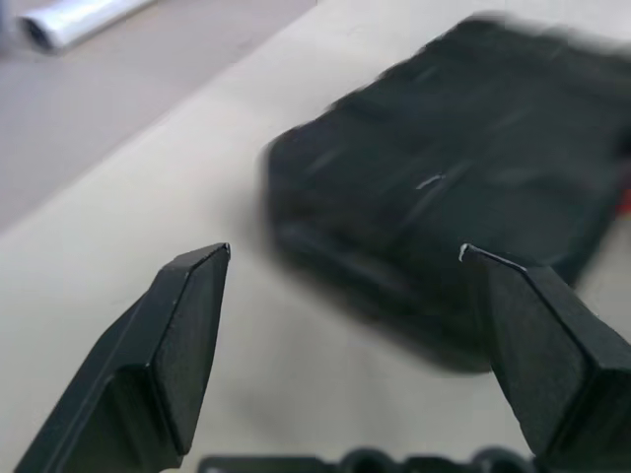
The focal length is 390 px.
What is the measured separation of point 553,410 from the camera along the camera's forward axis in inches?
2.59

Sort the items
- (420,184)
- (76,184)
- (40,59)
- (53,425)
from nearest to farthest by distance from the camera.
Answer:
(53,425) → (420,184) → (76,184) → (40,59)

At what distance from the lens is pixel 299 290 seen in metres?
0.165

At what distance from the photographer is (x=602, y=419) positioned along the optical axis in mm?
60

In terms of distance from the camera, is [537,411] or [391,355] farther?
[391,355]

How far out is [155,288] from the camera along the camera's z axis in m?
0.071

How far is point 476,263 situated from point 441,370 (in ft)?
0.216

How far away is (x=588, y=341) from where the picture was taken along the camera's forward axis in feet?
0.199

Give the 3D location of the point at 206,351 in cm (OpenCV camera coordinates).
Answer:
(-2.3, 2.4, 8.1)

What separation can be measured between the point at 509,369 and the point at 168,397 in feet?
0.215

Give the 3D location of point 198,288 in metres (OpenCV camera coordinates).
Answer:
(-0.023, 0.010, 0.077)

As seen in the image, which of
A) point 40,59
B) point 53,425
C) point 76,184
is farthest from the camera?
point 40,59

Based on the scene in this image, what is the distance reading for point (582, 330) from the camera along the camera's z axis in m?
0.062

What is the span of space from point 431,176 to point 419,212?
19 mm

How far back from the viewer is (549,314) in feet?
0.219

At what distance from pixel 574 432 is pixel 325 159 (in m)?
0.121

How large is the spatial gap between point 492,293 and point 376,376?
70mm

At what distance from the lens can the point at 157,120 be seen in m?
0.234

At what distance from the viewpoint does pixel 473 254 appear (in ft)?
0.320

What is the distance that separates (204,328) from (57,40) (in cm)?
31.0

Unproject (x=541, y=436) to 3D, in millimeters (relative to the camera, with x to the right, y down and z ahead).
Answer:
(40, 35, 68)

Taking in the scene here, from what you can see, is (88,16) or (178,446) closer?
(178,446)

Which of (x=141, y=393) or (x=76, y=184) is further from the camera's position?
(x=76, y=184)
